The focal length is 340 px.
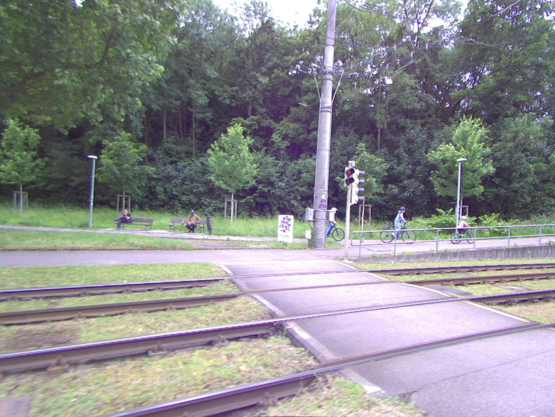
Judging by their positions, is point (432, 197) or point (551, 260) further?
point (432, 197)

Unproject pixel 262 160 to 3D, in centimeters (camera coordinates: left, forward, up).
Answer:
(133, 3079, 417)

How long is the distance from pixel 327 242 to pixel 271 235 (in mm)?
2582

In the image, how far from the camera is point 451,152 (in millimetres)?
19935

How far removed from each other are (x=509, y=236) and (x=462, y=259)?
7394 mm

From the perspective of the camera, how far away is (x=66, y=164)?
104 ft

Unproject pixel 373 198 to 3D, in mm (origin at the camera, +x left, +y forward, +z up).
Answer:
(-7545, 26598, 718)

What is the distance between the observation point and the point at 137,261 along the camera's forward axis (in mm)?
9092

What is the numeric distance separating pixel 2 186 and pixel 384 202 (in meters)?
35.2

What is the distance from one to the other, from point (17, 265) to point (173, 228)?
1088 centimetres

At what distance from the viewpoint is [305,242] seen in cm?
1426

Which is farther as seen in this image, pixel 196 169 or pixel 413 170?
pixel 196 169

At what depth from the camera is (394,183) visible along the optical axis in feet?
87.1

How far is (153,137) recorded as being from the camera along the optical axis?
43.3 meters

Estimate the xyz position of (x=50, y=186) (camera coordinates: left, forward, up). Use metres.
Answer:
(21.48, 33.32, 1.99)

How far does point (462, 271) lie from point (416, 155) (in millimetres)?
17188

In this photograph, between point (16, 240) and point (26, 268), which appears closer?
point (26, 268)

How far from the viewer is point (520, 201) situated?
2296 cm

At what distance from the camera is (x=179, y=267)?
332 inches

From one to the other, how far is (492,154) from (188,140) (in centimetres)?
2783

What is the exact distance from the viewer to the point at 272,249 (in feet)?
40.5

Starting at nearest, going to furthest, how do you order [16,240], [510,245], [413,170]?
[16,240], [510,245], [413,170]

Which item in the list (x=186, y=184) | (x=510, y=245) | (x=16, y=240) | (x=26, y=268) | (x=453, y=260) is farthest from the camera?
(x=186, y=184)
